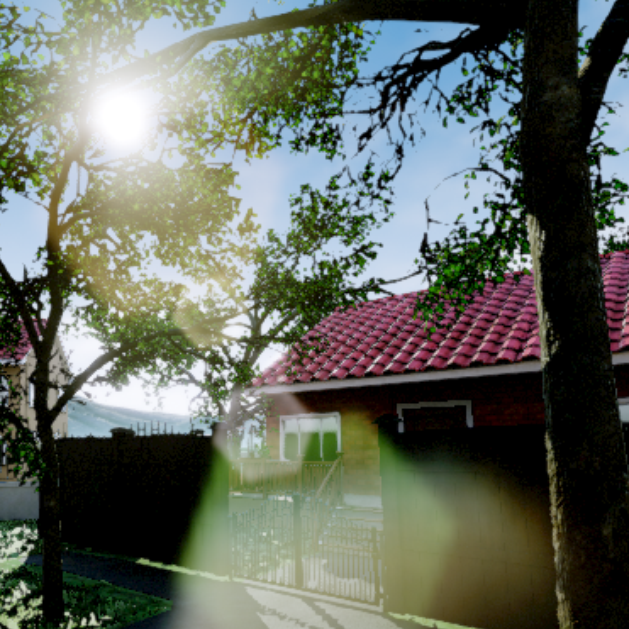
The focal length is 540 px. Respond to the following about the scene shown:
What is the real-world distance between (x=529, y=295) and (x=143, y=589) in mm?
11612

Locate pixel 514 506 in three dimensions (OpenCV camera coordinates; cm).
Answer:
(228, 228, 660)

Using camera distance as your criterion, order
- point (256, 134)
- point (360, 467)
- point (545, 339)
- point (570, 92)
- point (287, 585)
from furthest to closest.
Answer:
point (256, 134), point (360, 467), point (287, 585), point (570, 92), point (545, 339)

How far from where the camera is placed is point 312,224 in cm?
3046

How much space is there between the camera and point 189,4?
5048mm

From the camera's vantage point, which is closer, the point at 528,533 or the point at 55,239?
the point at 528,533

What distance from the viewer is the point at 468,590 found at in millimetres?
6688

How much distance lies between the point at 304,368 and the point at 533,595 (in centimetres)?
966

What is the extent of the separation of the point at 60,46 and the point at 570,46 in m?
5.89

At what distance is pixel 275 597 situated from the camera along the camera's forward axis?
785 centimetres

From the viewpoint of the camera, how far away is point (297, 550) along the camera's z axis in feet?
26.9

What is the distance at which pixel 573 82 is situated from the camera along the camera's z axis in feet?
15.7

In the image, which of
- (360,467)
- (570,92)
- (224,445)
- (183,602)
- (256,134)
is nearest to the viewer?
(570,92)

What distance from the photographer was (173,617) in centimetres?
688

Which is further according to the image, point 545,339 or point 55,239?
point 55,239

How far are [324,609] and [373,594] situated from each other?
989 mm

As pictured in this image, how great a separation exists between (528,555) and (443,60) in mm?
5809

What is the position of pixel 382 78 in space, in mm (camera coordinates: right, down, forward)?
(778, -2942, 7406)

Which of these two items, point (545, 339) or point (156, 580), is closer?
point (545, 339)

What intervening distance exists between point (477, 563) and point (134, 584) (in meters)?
5.45

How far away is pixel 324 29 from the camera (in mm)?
8864

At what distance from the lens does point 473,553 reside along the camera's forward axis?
6720 mm

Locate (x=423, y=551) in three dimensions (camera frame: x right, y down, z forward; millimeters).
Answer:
(1357, 3104, 7059)
